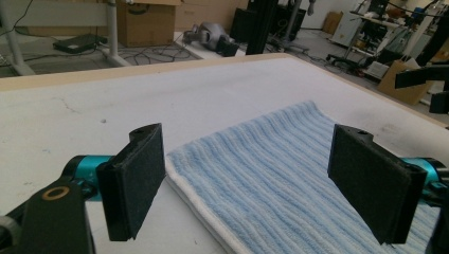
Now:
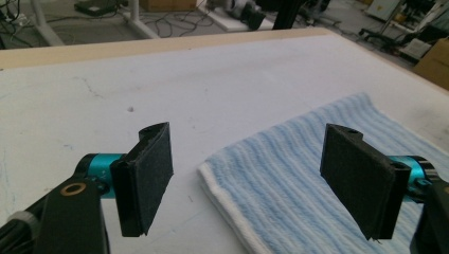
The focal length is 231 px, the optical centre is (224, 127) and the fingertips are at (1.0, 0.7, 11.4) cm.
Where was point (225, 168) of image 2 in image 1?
[183, 159]
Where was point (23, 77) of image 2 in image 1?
[5, 99]
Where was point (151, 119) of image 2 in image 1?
[122, 127]
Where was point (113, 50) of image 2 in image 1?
[89, 75]
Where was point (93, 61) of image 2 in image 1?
[70, 85]
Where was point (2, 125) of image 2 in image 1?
out of view
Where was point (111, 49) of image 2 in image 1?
[87, 75]
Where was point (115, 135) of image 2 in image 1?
[90, 142]
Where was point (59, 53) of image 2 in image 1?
[39, 80]
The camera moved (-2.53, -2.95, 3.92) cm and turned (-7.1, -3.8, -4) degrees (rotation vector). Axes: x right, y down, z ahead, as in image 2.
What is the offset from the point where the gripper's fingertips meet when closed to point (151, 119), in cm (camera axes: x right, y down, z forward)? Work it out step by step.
Same point in image 1: (122, 127)
Lens distortion: small
Without the rotation = (122, 127) rotated by (7.1, 3.8, 4) degrees = (140, 92)
Disparity in y = 92 − 119 = -27 px
Pixels from centre = 92 − 127 = -35 px
Depth = (focal length × move down − pixels from centre × move ahead) ÷ disparity = (231 × (-2.95) − (-35) × 3.92) ÷ (-27) = (-681.45 − (-137.2)) ÷ (-27) = -544.25 ÷ (-27) = 20.2 cm
Right of the camera = (x − centre x) × depth ÷ focal length = (151 − 224) × 20.2 ÷ 231 = -6.4 cm
Down from the camera = (y − centre y) × depth ÷ focal length = (119 − 127) × 20.2 ÷ 231 = -0.7 cm
From the fingertips = (right, down, depth) − fingertips = (-6.4, -0.7, 20.2) − (1.0, 0.7, 11.4) = (-7.4, -1.4, 8.8) cm
Would closing now pinch that exact spot? no
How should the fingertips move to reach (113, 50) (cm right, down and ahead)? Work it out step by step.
Same point in image 1: (89, 75)
Lens distortion: small, but the point shifts too little to triangulate reliably
Depth by eye ≈ 27.5 cm
Right of the camera = (x − centre x) × depth ÷ focal length = (113 − 224) × 27.5 ÷ 231 = -13.2 cm
Down from the camera = (y − centre y) × depth ÷ focal length = (50 − 127) × 27.5 ÷ 231 = -9.2 cm
From the fingertips = (right, down, depth) − fingertips = (-13.2, -9.2, 27.5) − (1.0, 0.7, 11.4) = (-14.2, -9.9, 16.1) cm
Would closing now pinch that exact spot? no
